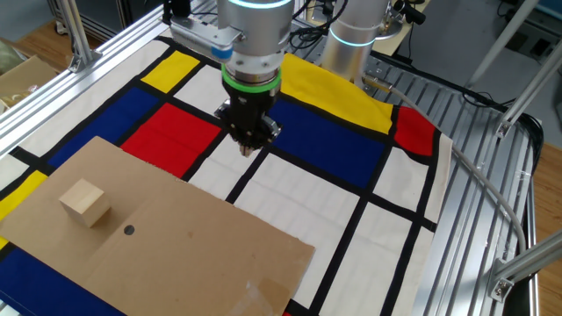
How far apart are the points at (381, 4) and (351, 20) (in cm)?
7.6
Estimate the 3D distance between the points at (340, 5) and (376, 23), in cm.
9.8
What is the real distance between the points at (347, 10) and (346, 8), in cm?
0.5
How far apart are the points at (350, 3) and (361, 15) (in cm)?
3.8
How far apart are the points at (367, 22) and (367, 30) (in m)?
0.023
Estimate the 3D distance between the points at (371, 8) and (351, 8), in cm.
4.7
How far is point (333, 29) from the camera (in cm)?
102.9
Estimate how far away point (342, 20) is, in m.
0.982
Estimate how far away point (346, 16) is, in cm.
96.8
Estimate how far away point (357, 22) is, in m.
0.964
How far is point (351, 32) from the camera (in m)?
0.988
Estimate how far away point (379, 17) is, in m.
0.965
